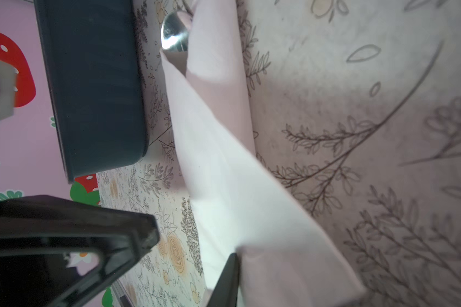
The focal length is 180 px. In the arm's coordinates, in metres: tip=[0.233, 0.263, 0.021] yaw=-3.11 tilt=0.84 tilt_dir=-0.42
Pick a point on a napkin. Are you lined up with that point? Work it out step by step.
Napkin: pixel (292, 291)
Spot straight below the gripper: (263, 255)
Error right in the picture ≈ 0.022 m
Error up in the picture ≈ -0.005 m
Picture right, in the arm's axes = (cos(yaw), sin(yaw)) = (cos(-3.11), sin(-3.11)) = (-1.000, -0.032)
Picture up, in the arm's axes = (-sin(yaw), cos(yaw)) = (0.032, -1.000)
Move = error right · picture right + error up · picture up = 0.022 · (-1.000, -0.032) + (-0.005) · (0.032, -1.000) = (-0.022, 0.004) m
New position = tip + move = (0.233, 0.263) + (-0.022, 0.004) = (0.211, 0.267) m
Distance to move = √((-0.022)² + 0.004²) = 0.022 m
Lined up (within 0.02 m)? 0.022 ≥ 0.02, so no
